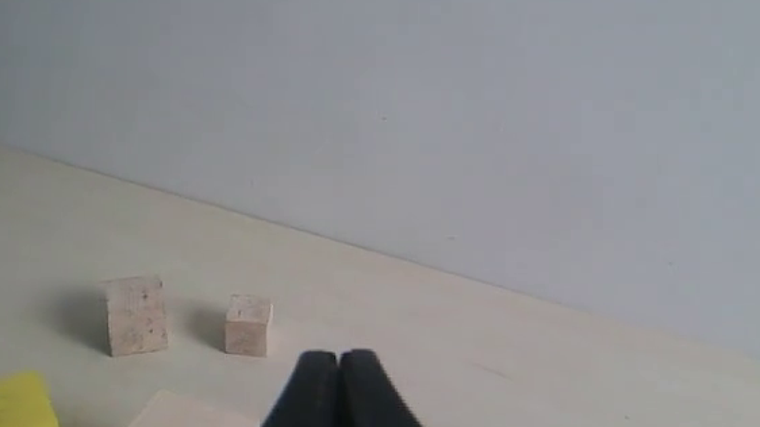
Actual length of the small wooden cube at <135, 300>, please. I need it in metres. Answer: Approx. 0.068 m
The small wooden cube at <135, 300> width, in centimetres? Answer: Approx. 4.8 cm
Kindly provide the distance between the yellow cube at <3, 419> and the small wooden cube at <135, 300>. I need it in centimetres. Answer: Approx. 16.2 cm
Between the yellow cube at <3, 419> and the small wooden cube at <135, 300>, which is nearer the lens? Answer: The yellow cube
